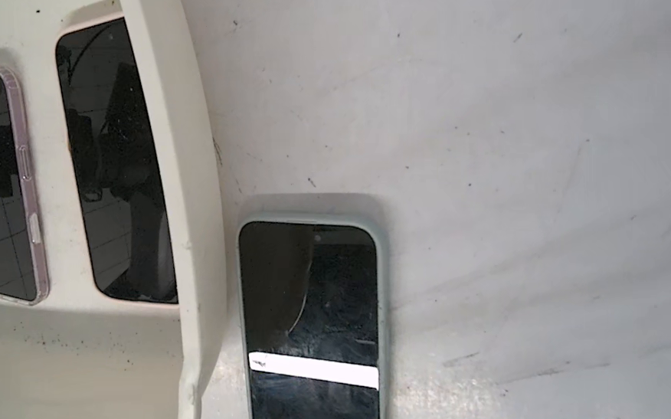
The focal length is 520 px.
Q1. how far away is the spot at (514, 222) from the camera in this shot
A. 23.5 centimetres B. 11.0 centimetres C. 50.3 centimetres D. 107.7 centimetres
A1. A. 23.5 centimetres

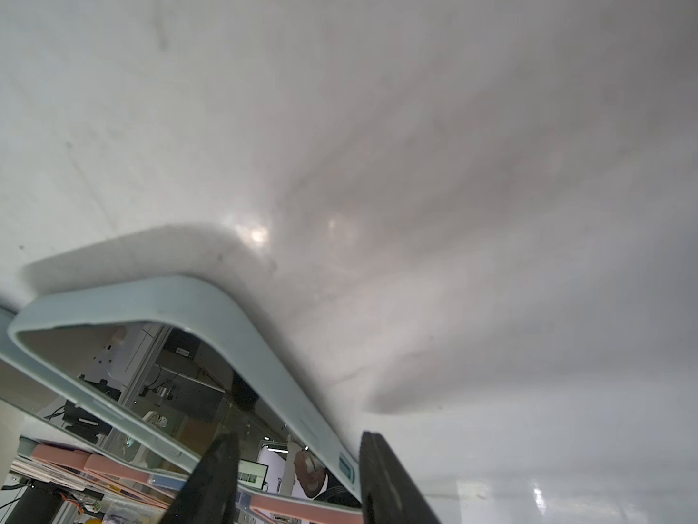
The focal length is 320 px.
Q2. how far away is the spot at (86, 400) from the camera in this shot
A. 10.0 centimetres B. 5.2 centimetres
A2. A. 10.0 centimetres

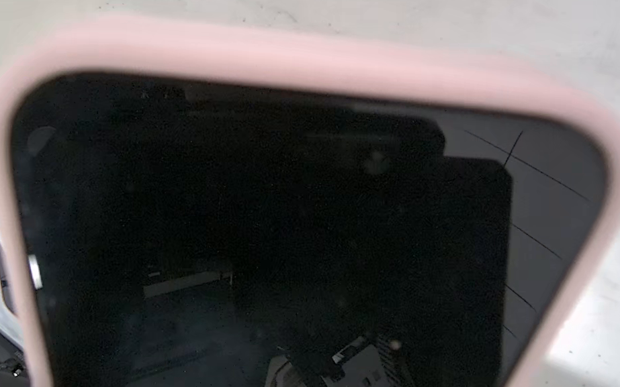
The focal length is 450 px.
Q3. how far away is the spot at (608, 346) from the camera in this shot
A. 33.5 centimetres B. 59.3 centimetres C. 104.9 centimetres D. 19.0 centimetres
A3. D. 19.0 centimetres

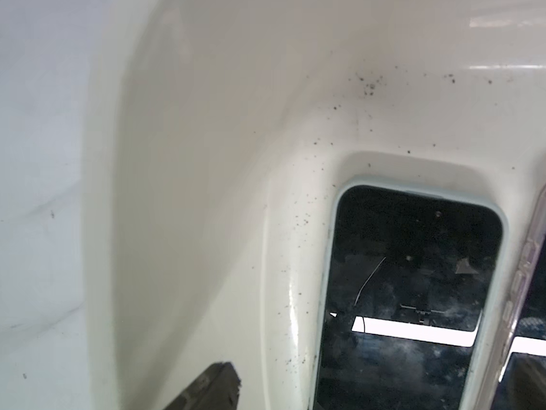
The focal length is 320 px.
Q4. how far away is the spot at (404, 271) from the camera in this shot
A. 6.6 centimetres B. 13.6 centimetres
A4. B. 13.6 centimetres

